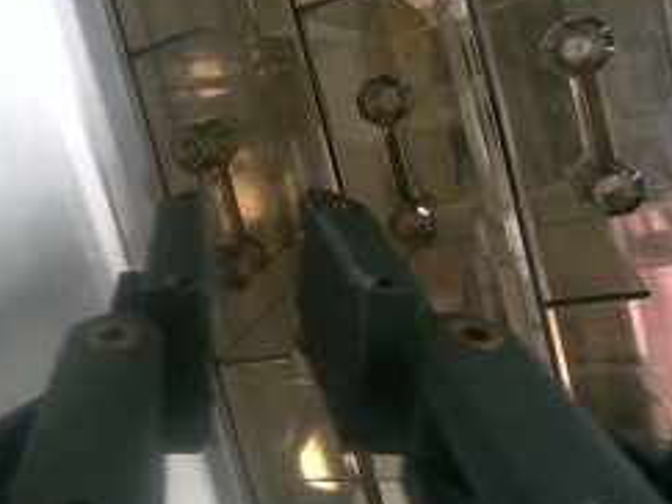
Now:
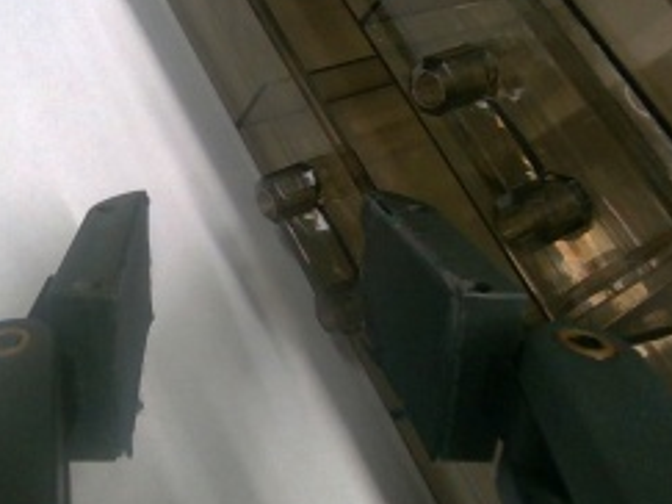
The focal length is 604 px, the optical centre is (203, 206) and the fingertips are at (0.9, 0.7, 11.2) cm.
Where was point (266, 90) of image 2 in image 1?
[194, 35]
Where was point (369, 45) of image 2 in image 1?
[296, 30]
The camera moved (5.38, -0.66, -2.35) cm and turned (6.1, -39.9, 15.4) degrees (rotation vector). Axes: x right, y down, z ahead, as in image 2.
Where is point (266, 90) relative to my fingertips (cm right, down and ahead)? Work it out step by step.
Same point in image 1: (194, 35)
Lens distortion: small
With the camera's turn undone = (194, 35) rotated by (-6.1, 39.9, -15.4) degrees = (624, 16)
Shift in x = 624 - 266 = 358 px
Pixels from centre = 624 - 203 = 421 px
Depth = (focal length × move right - pixels from centre × move ahead) / shift = (604 × 5.38 - 421 × (-2.35)) / 358 = (3249.52 - (-989.35)) / 358 = 4238.87 / 358 = 11.8 cm
Right of the camera = (x - centre x) × depth / focal length = (266 - 203) × 11.8 / 604 = 1.2 cm
Down from the camera = (y - centre y) × depth / focal length = (90 - 206) × 11.8 / 604 = -2.3 cm
Offset = (right, down, depth) - fingertips = (1.2, -2.3, 11.8) - (0.9, 0.7, 11.2) = (0.3, -3.0, 0.6) cm
Would closing now pinch that exact spot? no
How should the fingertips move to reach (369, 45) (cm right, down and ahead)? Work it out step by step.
Same point in image 1: (296, 30)
Lens distortion: small
With the camera's turn undone = (296, 30) rotated by (-6.1, 39.9, -15.4) degrees = (787, -58)
Shift in x = 787 - 369 = 418 px
Pixels from centre = 787 - 203 = 584 px
Depth = (focal length × move right - pixels from centre × move ahead) / shift = (604 × 5.38 - 584 × (-2.35)) / 418 = (3249.52 - (-1372.4)) / 418 = 4621.92 / 418 = 11.1 cm
Right of the camera = (x - centre x) × depth / focal length = (369 - 203) × 11.1 / 604 = 3.1 cm
Down from the camera = (y - centre y) × depth / focal length = (45 - 206) × 11.1 / 604 = -3.0 cm
Offset = (right, down, depth) - fingertips = (3.1, -3.0, 11.1) - (0.9, 0.7, 11.2) = (2.2, -3.7, -0.1) cm
Would closing now pinch that exact spot? no
